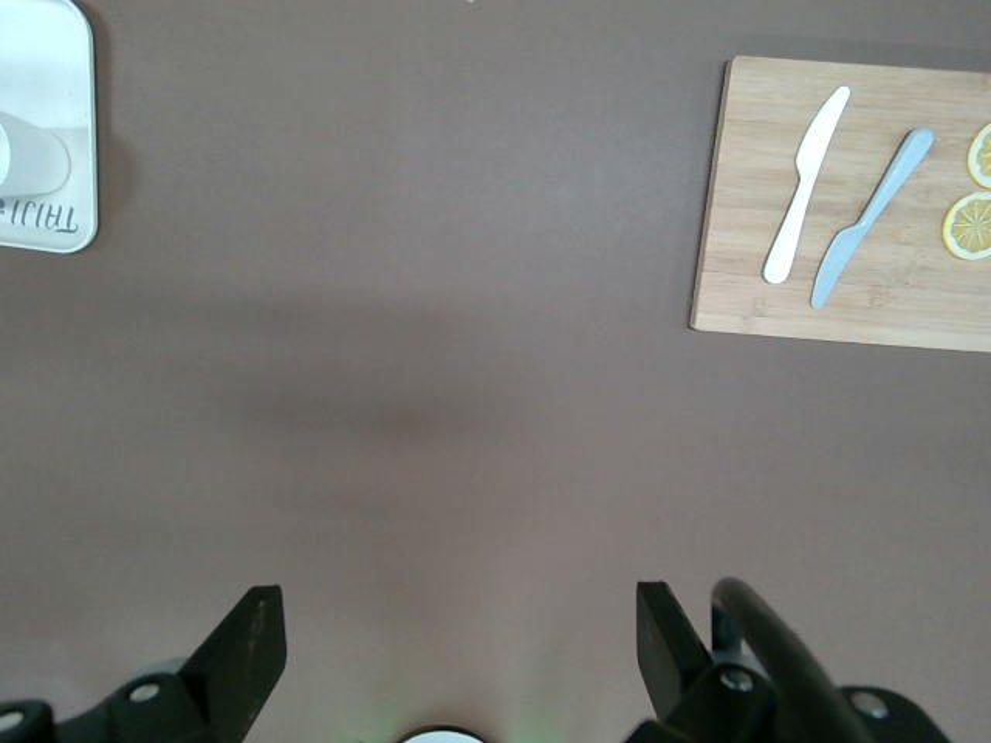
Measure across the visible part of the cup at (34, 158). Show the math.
Actual size ≈ 5.8 cm
Edges: (34, 126), (34, 194)
Apparent size = 194 - 126 = 68 px
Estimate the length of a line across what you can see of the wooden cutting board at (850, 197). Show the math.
Actual size ≈ 24.1 cm
Edges: (840, 339), (860, 66)
Apparent size = √((860 - 840)² + (339 - 66)²) = 274 px
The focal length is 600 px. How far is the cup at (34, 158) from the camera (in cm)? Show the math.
Depth = focal length · actual size / apparent size = 600 · 5.8 / 68 = 51.2 cm
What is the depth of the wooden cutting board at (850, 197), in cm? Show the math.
Depth = focal length · actual size / apparent size = 600 · 24.1 / 274 = 52.8 cm
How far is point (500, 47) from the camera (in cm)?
52.5
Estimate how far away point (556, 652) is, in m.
0.657
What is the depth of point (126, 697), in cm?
10.2
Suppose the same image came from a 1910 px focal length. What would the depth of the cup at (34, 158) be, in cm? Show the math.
Depth = focal length · actual size / apparent size = 1910 · 5.8 / 68 = 162.9 cm
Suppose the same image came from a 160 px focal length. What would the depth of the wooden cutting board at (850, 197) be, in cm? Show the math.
Depth = focal length · actual size / apparent size = 160 · 24.1 / 274 = 14.1 cm
